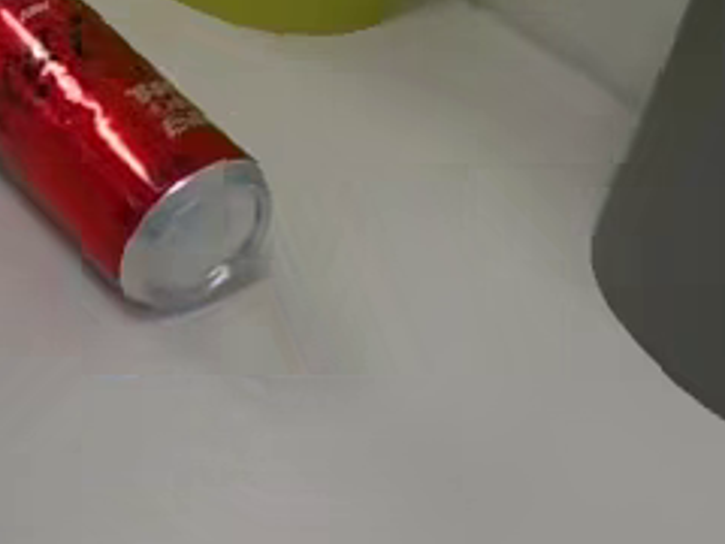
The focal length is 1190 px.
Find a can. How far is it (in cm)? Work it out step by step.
Pixel: (146, 185)
Edges: (47, 209), (167, 82)
Size in the image = √((167 − 47)² + (209 − 82)²) = 175 px
Actual size ≈ 5.0 cm
Depth = focal length × actual size ÷ size in the image = 1190 × 5.0 ÷ 175 = 34.0 cm
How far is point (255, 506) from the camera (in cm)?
30.2
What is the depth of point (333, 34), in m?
0.536
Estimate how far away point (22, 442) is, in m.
0.291
